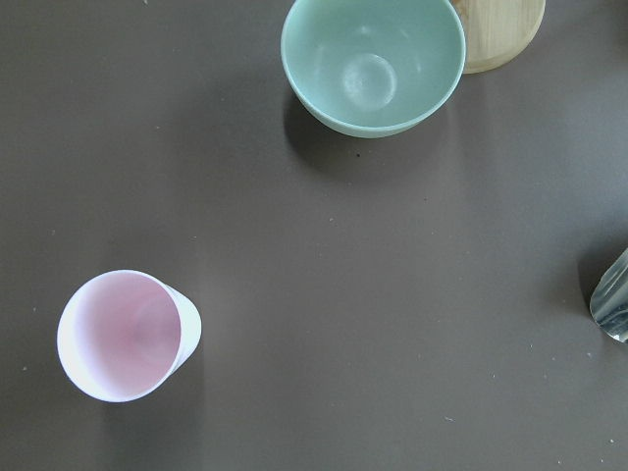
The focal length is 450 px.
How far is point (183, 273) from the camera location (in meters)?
0.360

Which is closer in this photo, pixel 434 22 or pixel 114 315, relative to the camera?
pixel 114 315

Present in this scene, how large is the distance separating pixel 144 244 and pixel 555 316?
328 mm

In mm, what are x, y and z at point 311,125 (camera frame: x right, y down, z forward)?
(-3, -91, 380)

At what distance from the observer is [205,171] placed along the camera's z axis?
14.72 inches

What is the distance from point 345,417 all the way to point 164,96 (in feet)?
0.982

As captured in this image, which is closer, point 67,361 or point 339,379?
point 67,361

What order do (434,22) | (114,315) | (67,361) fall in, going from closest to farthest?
(67,361)
(114,315)
(434,22)

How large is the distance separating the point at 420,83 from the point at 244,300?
0.719 ft

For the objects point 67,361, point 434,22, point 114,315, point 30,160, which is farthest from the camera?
point 30,160

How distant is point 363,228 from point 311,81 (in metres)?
0.124

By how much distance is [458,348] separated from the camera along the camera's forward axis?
34.7 cm

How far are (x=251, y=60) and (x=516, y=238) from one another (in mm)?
266

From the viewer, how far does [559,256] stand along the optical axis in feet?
1.176

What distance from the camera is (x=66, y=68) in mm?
392

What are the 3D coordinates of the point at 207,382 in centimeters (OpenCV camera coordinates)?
(-8.2, 11.3, 34.5)

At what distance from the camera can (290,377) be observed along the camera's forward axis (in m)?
0.345

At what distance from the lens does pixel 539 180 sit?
1.213 ft

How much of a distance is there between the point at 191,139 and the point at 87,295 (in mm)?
157

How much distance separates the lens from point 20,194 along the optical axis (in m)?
0.372

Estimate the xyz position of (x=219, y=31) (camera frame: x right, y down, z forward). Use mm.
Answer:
(-84, -177, 396)

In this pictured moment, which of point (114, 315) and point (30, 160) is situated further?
point (30, 160)

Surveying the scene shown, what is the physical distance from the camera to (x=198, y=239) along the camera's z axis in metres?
0.364
